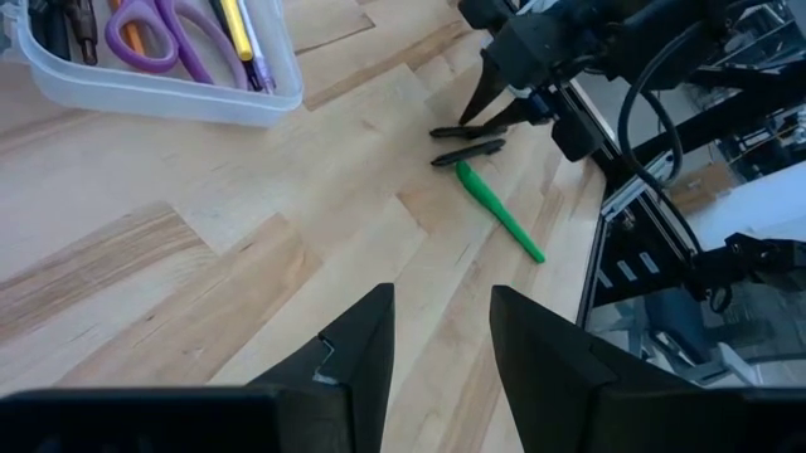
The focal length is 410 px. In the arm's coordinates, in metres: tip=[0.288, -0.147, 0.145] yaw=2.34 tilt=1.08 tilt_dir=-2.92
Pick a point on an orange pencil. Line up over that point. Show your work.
Orange pencil: pixel (132, 35)
Where the gripper would land: (227, 372)
Offset right in the picture ≈ -0.090 m
Offset up in the picture ≈ 0.168 m
Picture right, in the arm's axes = (cos(yaw), sin(yaw)) = (cos(2.34), sin(2.34)) = (-0.696, 0.718)
Picture up, in the arm's axes = (-sin(yaw), cos(yaw)) = (-0.718, -0.696)
Move = offset right · picture right + offset up · picture up = -0.090 · (-0.696, 0.718) + 0.168 · (-0.718, -0.696) = (-0.058, -0.182) m
Goal = tip + move = (0.288, -0.147) + (-0.058, -0.182) = (0.230, -0.329) m
Distance to move = √((-0.058)² + (-0.182)²) = 0.191 m
Lined up already (within 0.02 m)? 0.191 ≥ 0.02, so no
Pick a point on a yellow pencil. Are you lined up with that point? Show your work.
Yellow pencil: pixel (239, 35)
Where the gripper would land: (227, 372)
Offset right in the picture ≈ -0.041 m (measured parallel to the ground, though from here the point appears right of the landing spot)
Offset up in the picture ≈ 0.204 m
Picture right, in the arm's axes = (cos(yaw), sin(yaw)) = (cos(2.34), sin(2.34)) = (-0.696, 0.718)
Picture up, in the arm's axes = (-sin(yaw), cos(yaw)) = (-0.718, -0.696)
Move = offset right · picture right + offset up · picture up = -0.041 · (-0.696, 0.718) + 0.204 · (-0.718, -0.696) = (-0.118, -0.171) m
Goal = tip + move = (0.288, -0.147) + (-0.118, -0.171) = (0.170, -0.318) m
Distance to move = √((-0.118)² + (-0.171)²) = 0.208 m
Lined up (within 0.02 m)? 0.208 ≥ 0.02, so no
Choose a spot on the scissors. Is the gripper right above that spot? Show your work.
Scissors: pixel (174, 45)
Where the gripper would land: (227, 372)
Offset right in the picture ≈ -0.071 m
Offset up in the picture ≈ 0.172 m
Picture right, in the arm's axes = (cos(yaw), sin(yaw)) = (cos(2.34), sin(2.34)) = (-0.696, 0.718)
Picture up, in the arm's axes = (-sin(yaw), cos(yaw)) = (-0.718, -0.696)
Move = offset right · picture right + offset up · picture up = -0.071 · (-0.696, 0.718) + 0.172 · (-0.718, -0.696) = (-0.074, -0.171) m
Goal = tip + move = (0.288, -0.147) + (-0.074, -0.171) = (0.214, -0.318) m
Distance to move = √((-0.074)² + (-0.171)²) = 0.186 m
Lined up (within 0.02 m)? 0.186 ≥ 0.02, so no
